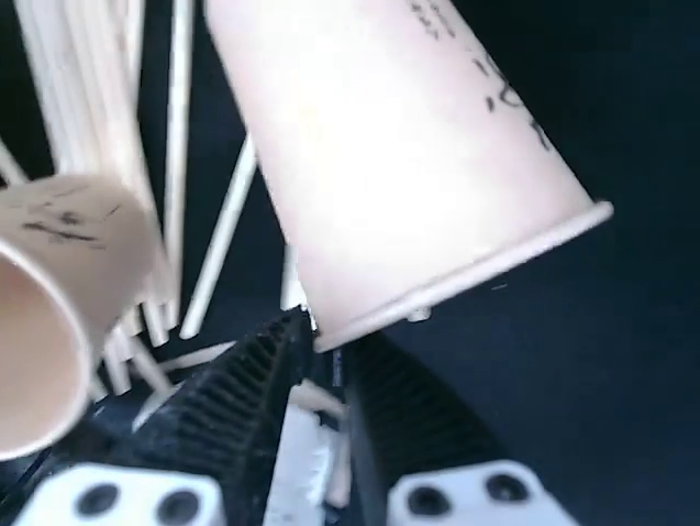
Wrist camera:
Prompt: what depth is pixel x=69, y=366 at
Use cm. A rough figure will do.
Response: Roughly 17 cm

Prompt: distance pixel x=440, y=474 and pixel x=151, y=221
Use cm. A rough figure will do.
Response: Roughly 17 cm

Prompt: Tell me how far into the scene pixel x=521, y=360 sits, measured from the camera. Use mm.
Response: Roughly 241 mm

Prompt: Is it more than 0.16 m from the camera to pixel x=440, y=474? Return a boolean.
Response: False

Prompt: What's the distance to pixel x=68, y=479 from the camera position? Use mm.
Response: Roughly 77 mm

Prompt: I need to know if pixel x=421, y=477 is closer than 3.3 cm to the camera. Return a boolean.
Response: False

